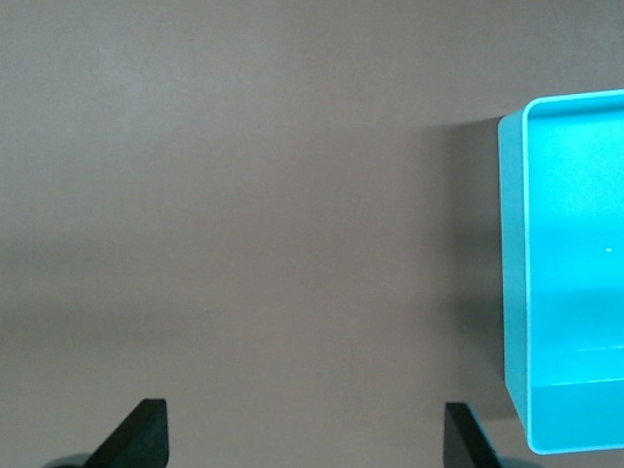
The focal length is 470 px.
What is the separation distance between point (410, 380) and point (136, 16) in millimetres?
477

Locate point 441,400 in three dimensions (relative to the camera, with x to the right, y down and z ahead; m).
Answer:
(0.148, 0.189, 0.527)

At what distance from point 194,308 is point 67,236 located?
0.515 feet

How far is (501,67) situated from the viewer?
1.487ft

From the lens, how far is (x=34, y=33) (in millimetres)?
487

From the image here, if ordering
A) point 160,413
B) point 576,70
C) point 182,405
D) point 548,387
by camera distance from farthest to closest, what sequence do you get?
point 182,405
point 548,387
point 576,70
point 160,413

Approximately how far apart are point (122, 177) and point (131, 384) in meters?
0.238

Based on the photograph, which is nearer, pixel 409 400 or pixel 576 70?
pixel 576 70

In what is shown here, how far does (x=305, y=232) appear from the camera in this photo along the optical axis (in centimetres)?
50.3

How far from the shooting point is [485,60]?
0.453 m

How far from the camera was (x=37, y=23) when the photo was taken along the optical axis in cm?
48.5

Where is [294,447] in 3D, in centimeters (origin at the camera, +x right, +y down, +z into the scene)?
(-2.0, 25.2, 55.5)

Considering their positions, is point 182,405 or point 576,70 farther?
point 182,405

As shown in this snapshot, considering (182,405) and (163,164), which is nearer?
(163,164)

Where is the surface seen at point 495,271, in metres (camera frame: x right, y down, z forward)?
(0.196, 0.040, 0.493)

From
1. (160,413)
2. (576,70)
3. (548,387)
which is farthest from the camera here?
(548,387)

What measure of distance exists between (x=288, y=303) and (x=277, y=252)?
0.192 ft

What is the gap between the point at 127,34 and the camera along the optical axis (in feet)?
1.573

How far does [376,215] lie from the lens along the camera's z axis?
1.616 ft

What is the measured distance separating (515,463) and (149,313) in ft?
1.494

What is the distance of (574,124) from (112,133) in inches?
18.52

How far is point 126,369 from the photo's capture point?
0.553m

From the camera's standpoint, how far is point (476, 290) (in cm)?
49.9
